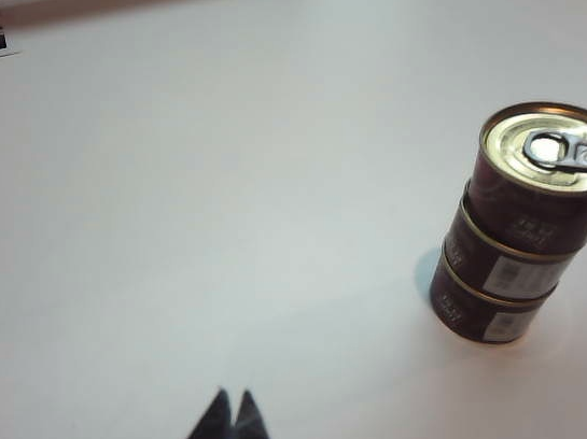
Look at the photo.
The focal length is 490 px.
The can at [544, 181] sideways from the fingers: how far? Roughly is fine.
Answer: Right 0.10 metres.
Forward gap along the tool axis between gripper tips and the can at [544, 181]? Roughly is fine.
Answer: 0.10 metres.
